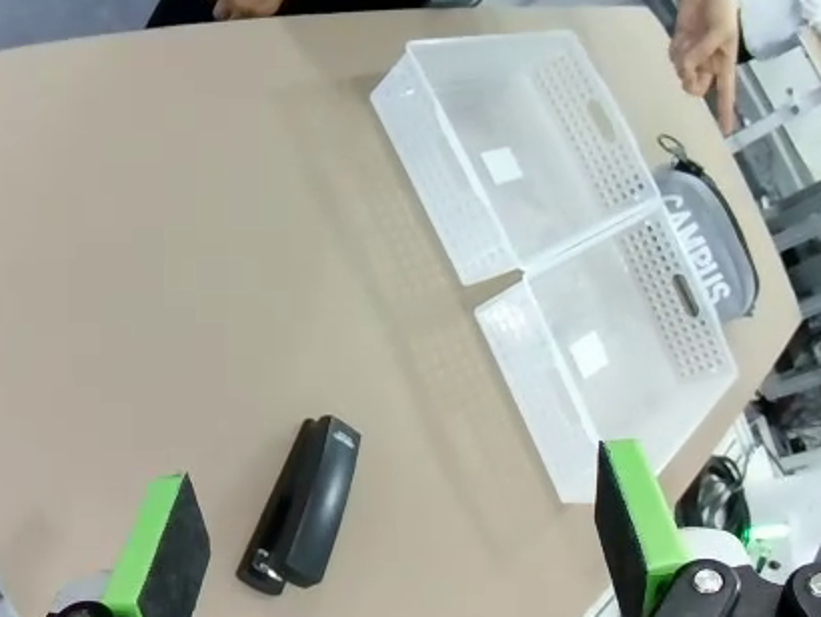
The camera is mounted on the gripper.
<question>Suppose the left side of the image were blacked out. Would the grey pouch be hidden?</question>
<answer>no</answer>
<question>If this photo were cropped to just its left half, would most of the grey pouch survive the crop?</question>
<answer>no</answer>
